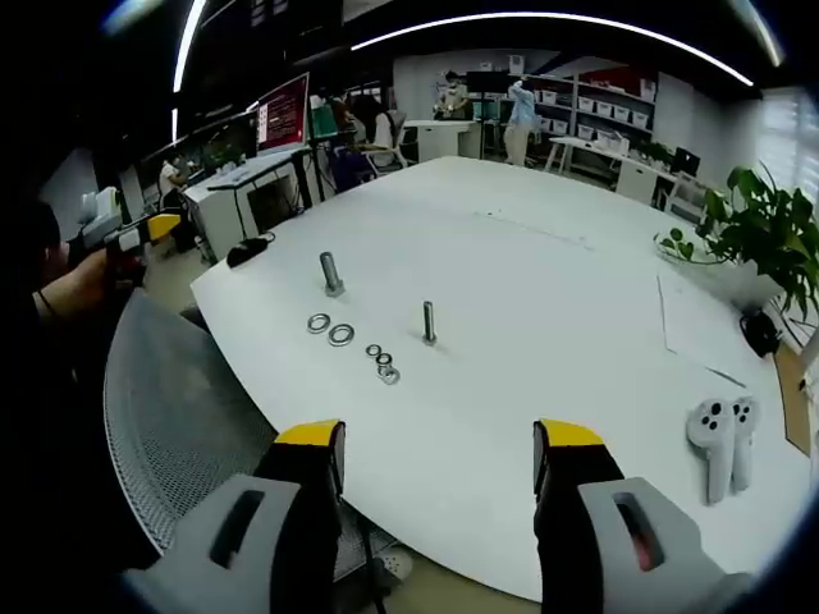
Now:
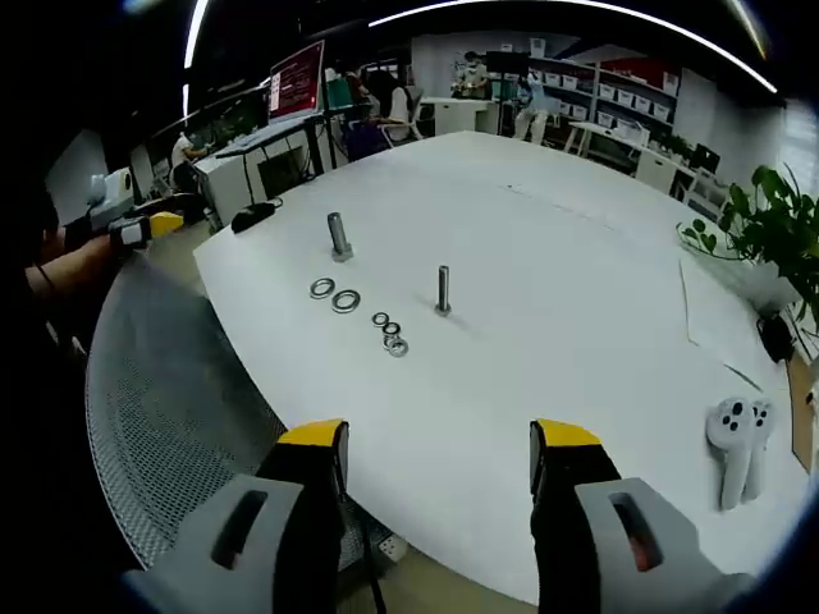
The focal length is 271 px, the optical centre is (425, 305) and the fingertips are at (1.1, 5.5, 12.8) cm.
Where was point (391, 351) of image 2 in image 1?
[384, 379]
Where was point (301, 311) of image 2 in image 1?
[299, 345]
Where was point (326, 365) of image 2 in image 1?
[326, 393]
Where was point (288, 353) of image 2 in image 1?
[290, 383]
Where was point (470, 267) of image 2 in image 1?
[455, 297]
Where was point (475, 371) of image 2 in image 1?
[461, 394]
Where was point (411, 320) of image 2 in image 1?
[402, 351]
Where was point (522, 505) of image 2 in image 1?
[522, 510]
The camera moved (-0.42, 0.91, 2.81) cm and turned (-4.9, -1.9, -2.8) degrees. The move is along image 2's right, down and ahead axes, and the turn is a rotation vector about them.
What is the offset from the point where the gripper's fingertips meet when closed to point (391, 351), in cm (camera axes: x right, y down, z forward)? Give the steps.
Same point in image 1: (384, 379)
Lens distortion: small
With the camera's turn undone = (384, 379) rotated by (4.9, 1.9, 2.8) degrees = (391, 353)
Disparity in y = 353 - 351 = 2 px, too small to triangulate
Depth by eye ≈ 25.9 cm
Right of the camera = (x - centre x) × depth / focal length = (391 - 425) × 25.9 / 271 = -3.2 cm
Down from the camera = (y - centre y) × depth / focal length = (351 - 305) × 25.9 / 271 = 4.4 cm
From the fingertips = (right, down, depth) - fingertips = (-3.2, 4.4, 25.9) - (1.1, 5.5, 12.8) = (-4.3, -1.1, 13.1) cm
Would closing now pinch that exact spot? no
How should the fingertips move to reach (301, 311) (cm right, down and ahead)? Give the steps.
Same point in image 1: (299, 345)
Lens distortion: small
With the camera's turn undone = (299, 345) rotated by (4.9, 1.9, 2.8) degrees = (310, 315)
Disparity in x = 310 - 301 = 9 px, too small to triangulate
Depth by eye ≈ 30.3 cm
Right of the camera ≈ -15.0 cm
Down from the camera ≈ 0.7 cm
From the fingertips = (right, down, depth) - fingertips = (-15.0, 0.7, 30.3) - (1.1, 5.5, 12.8) = (-16.1, -4.8, 17.5) cm
Would closing now pinch that exact spot? no
